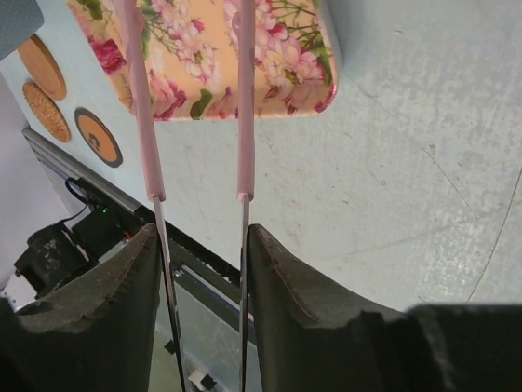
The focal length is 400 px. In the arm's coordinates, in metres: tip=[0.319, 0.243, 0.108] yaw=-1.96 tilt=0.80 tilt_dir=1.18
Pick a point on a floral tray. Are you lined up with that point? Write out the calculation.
Floral tray: pixel (292, 48)
Going straight down, the gripper lands at: (352, 103)
Offset right in the picture ≈ -0.036 m
Offset up in the picture ≈ 0.016 m
Picture right, in the arm's axes = (cos(yaw), sin(yaw)) = (cos(-1.96), sin(-1.96)) = (-0.379, -0.925)
Picture up, in the arm's axes = (-sin(yaw), cos(yaw)) = (0.925, -0.379)
Move = offset right × picture right + offset up × picture up = -0.036 × (-0.379, -0.925) + 0.016 × (0.925, -0.379) = (0.028, 0.027) m
Goal = tip + move = (0.319, 0.243) + (0.028, 0.027) = (0.347, 0.270) m
Distance to move = √(0.028² + 0.027²) = 0.039 m
Lined up (within 0.02 m)? 0.039 ≥ 0.02, so no
